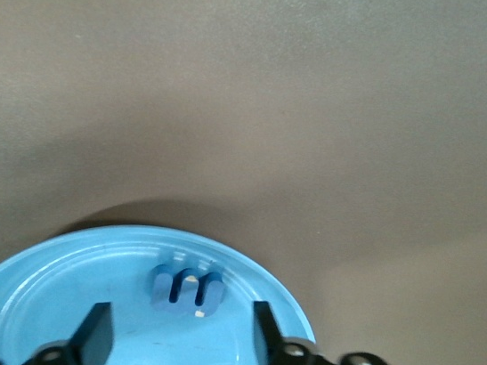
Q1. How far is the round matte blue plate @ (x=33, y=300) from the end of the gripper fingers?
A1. about 8.0 cm

